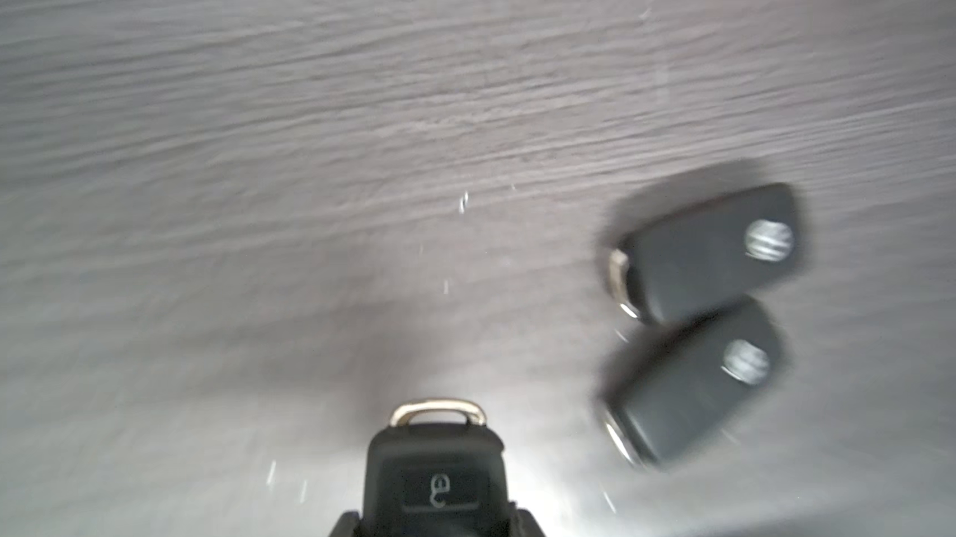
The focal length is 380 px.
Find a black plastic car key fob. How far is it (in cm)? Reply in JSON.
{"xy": [436, 495], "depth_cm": 7.9}
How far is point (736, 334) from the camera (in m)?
0.13
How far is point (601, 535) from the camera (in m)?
0.15
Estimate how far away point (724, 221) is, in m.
0.13
